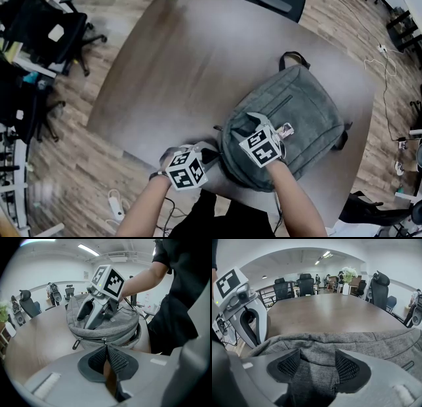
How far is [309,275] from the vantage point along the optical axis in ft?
4.461

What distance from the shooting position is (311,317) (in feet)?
0.783

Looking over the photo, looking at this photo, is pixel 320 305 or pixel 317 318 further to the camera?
pixel 320 305

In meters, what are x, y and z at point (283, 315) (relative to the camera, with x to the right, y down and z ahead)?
(-0.161, -0.033, 0.264)

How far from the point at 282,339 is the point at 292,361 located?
67mm

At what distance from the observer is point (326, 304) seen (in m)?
0.354

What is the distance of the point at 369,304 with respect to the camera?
0.356 meters

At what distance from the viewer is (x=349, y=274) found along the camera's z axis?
0.394 metres

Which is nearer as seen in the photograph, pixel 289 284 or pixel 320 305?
pixel 320 305

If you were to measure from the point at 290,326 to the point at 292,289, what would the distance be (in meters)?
1.992

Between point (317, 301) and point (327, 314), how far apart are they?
0.192m

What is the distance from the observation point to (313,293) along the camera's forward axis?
1614 millimetres

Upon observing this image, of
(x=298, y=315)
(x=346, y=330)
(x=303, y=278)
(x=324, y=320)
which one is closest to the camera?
(x=346, y=330)

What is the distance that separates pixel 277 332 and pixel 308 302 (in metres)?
0.297

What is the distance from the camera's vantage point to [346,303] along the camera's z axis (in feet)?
1.181

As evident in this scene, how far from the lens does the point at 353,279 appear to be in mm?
2681

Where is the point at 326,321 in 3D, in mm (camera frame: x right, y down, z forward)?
(37, -6, 215)

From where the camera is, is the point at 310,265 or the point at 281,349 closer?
the point at 281,349

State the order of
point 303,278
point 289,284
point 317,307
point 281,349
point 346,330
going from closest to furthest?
point 281,349, point 346,330, point 317,307, point 303,278, point 289,284

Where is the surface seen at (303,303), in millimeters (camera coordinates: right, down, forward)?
(-95, -133, 384)

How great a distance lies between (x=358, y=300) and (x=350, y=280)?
223 mm

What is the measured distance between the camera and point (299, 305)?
14.11 inches

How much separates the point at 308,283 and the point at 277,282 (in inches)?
39.18
